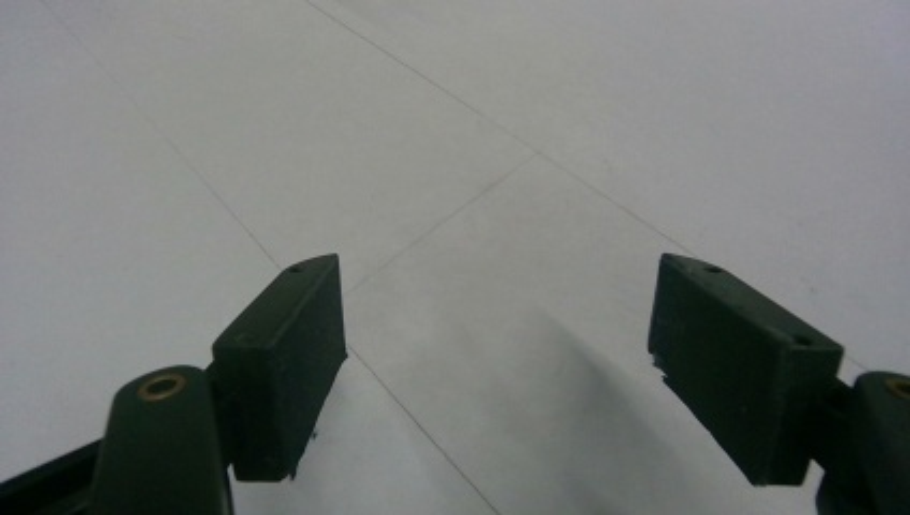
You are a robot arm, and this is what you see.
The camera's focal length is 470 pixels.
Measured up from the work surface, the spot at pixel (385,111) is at 0mm.
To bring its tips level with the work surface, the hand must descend 20mm.
